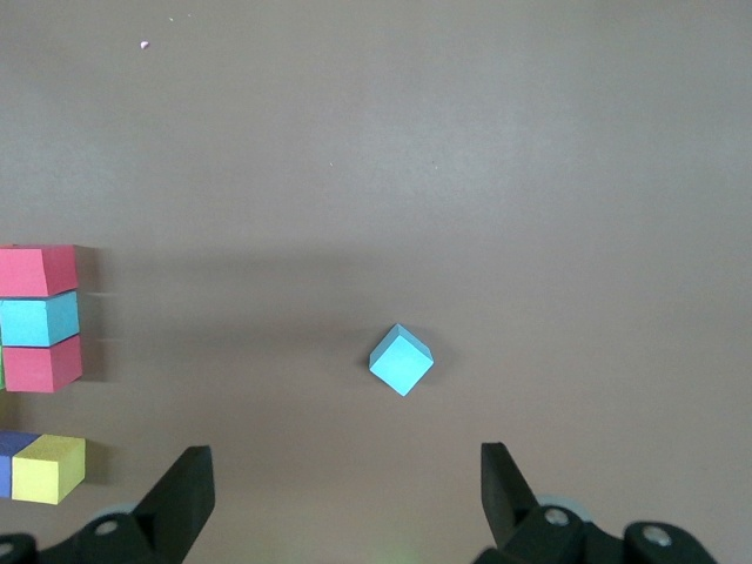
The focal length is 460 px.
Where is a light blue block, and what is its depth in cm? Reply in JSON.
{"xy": [32, 322], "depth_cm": 56.0}
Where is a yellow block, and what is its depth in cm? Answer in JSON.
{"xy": [51, 467], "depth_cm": 60.0}
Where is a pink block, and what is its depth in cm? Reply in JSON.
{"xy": [35, 369], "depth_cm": 57.1}
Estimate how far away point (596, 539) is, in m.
0.10
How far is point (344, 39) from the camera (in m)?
0.56
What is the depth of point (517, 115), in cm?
58.1
